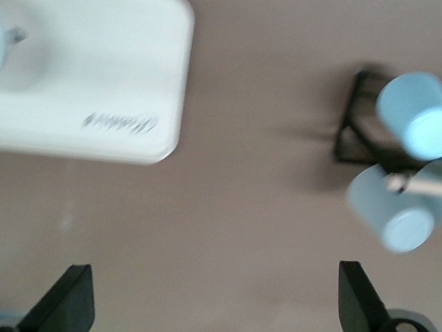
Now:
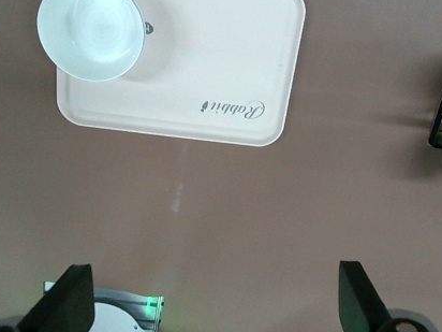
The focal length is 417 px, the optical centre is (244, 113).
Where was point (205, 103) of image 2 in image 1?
[89, 117]
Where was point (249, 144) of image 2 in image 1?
[140, 160]
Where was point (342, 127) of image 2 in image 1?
[241, 141]
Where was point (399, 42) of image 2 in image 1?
[297, 53]
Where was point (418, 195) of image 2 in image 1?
[324, 207]
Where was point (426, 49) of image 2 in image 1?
[326, 61]
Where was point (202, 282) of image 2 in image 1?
[101, 300]
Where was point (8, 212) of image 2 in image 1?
out of view
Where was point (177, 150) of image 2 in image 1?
[62, 167]
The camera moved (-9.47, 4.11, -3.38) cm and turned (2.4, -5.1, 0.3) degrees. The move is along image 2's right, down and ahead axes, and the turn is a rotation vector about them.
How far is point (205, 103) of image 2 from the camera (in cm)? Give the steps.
Same point in image 1: (89, 117)
Lens distortion: small
With the camera's turn undone = (89, 117) rotated by (-2.4, 5.1, -0.3) degrees = (130, 135)
Shift in x = 130 - 205 = -75 px
Pixels from centre = 130 - 244 = -114 px
Depth = (focal length × move right - pixels from centre × move ahead) / shift = (417 × (-9.47) - (-114) × (-3.38)) / (-75) = (-3948.99 - 385.32) / (-75) = -4334.31 / (-75) = 57.8 cm
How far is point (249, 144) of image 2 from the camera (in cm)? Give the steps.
Same point in image 1: (140, 160)
Lens distortion: small
With the camera's turn undone = (140, 160) rotated by (-2.4, 5.1, -0.3) degrees = (178, 177)
Shift in x = 178 - 249 = -71 px
Pixels from centre = 178 - 244 = -66 px
Depth = (focal length × move right - pixels from centre × move ahead) / shift = (417 × (-9.47) - (-66) × (-3.38)) / (-71) = (-3948.99 - 223.08) / (-71) = -4172.07 / (-71) = 58.8 cm
